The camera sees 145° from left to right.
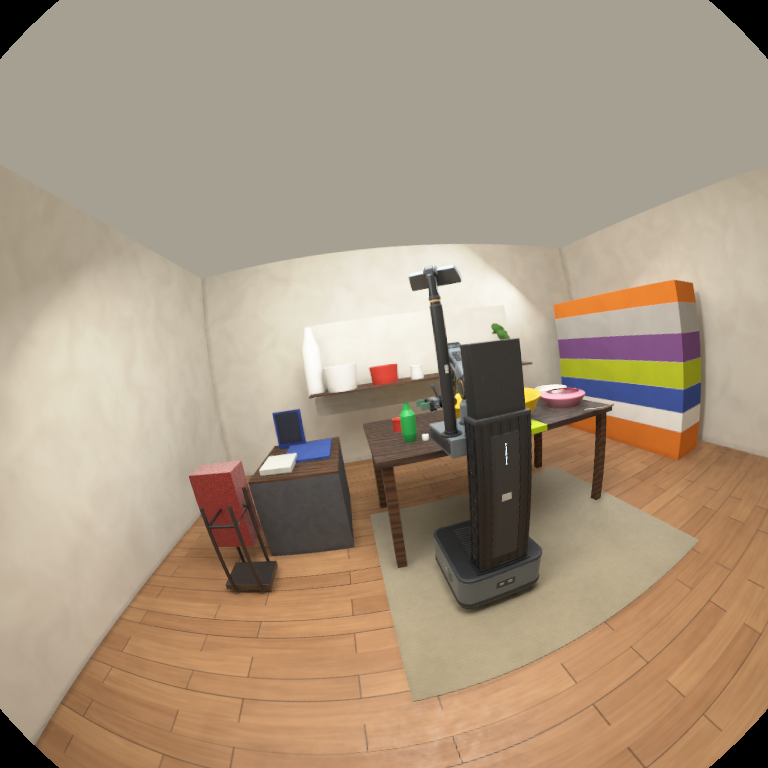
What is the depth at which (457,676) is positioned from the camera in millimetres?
779

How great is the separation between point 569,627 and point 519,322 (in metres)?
3.715

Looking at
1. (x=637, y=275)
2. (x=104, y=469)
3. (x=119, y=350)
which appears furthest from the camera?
(x=637, y=275)

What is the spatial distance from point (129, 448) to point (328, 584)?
1689 millimetres

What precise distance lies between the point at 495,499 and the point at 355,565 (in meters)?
1.089

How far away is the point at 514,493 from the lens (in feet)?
3.668

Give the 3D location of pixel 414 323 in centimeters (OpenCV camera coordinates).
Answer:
(31.3, -62.0, 305.8)

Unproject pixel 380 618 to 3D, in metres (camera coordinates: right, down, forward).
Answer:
(-0.018, 1.172, 1.201)

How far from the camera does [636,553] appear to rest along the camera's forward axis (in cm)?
110.8

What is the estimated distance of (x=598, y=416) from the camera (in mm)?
1746

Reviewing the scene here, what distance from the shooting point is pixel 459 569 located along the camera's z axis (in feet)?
3.943

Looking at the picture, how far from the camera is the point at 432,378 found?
106.14 inches

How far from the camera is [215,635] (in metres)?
1.018

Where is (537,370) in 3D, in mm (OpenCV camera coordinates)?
(2190, -193, 3947)

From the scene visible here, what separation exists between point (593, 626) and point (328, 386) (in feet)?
8.368

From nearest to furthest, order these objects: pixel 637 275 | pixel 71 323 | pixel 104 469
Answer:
pixel 71 323 < pixel 104 469 < pixel 637 275

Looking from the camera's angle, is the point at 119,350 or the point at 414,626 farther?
the point at 119,350

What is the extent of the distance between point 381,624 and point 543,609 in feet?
2.593

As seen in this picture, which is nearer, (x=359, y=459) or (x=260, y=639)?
(x=260, y=639)

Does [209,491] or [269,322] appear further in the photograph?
[269,322]

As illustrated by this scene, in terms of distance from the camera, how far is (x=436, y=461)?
3.307 m

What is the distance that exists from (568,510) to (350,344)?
8.003 ft

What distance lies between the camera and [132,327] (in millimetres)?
1817
